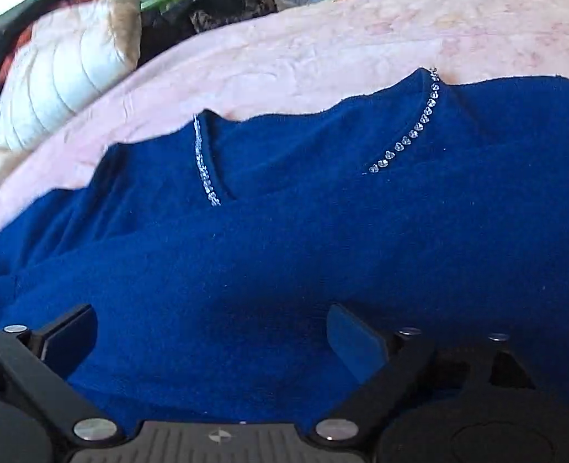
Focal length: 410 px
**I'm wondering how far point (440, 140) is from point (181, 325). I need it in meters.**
0.155

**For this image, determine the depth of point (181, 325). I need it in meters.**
0.175

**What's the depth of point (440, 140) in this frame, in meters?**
0.199

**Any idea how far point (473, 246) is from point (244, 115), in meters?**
0.218

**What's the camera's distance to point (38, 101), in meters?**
0.545

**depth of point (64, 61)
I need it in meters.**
0.533

